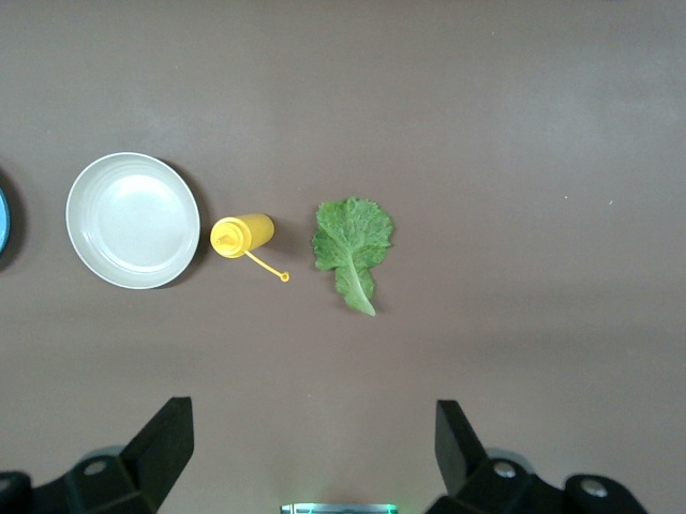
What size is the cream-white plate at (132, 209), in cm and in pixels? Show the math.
Real size ≈ 19.8 cm
Edges: (70, 189), (194, 251)
Size in the image = sqrt((194 - 70)^2 + (251 - 189)^2) = 139 px
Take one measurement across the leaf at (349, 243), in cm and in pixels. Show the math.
Real size ≈ 13.9 cm
Edges: (339, 293), (359, 199)
Size in the image = sqrt((359 - 339)^2 + (293 - 199)^2) = 96 px
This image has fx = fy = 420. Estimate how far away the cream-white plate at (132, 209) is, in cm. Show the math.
Distance from the camera = focal length * real size / size in the image = 420 * 19.8 / 139 = 59.8 cm
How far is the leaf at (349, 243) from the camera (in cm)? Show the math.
Distance from the camera = focal length * real size / size in the image = 420 * 13.9 / 96 = 60.8 cm
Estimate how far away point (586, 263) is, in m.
0.61
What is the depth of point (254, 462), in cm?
68.7
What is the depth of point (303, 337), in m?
0.65
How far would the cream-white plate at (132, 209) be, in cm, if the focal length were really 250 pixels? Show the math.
Distance from the camera = focal length * real size / size in the image = 250 * 19.8 / 139 = 35.6 cm
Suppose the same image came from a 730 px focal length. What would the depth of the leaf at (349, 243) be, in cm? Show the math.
Distance from the camera = focal length * real size / size in the image = 730 * 13.9 / 96 = 105.7 cm
